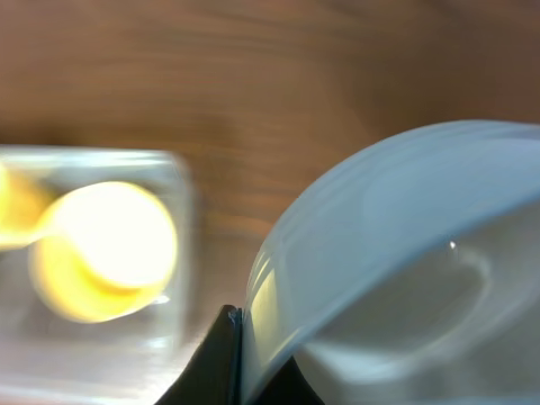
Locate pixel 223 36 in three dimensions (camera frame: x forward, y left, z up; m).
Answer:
(0.387, 0.050, 0.178)

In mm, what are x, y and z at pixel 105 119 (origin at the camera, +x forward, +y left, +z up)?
(382, 179, 90)

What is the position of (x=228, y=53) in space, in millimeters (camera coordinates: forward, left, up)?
(384, 44, 158)

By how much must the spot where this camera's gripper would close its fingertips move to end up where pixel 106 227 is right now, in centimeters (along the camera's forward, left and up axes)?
(21.9, 13.8, 1.2)

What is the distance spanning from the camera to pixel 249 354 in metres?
0.073

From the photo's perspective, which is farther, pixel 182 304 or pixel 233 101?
pixel 233 101

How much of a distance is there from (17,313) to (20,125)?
206mm

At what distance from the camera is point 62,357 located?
1.151 ft

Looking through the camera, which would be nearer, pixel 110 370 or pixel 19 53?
pixel 110 370

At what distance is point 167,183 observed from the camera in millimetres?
369

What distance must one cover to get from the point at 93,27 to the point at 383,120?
0.334 metres

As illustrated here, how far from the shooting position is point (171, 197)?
14.39 inches

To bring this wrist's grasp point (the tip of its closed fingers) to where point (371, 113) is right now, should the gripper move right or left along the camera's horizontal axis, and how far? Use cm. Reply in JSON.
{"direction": "right", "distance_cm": 10.7}

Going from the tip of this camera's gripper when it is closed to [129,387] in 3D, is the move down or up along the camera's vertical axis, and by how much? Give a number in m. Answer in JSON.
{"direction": "down", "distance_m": 0.146}

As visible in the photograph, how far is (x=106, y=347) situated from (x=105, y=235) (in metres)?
0.120

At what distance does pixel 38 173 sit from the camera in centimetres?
31.9

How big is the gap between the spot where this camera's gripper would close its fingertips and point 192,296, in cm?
27.2

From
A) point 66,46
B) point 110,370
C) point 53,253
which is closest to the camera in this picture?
point 53,253

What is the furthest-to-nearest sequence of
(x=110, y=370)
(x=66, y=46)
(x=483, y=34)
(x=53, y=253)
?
1. (x=66, y=46)
2. (x=483, y=34)
3. (x=110, y=370)
4. (x=53, y=253)

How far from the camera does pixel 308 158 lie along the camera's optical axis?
1.196 ft

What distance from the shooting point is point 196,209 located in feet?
1.192

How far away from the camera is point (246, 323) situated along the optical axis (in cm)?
8.9

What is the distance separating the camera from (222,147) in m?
0.371

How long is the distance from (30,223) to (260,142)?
22.7 cm

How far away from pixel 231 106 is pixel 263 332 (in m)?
0.328

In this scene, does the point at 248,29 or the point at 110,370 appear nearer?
the point at 110,370

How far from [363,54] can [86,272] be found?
343 millimetres
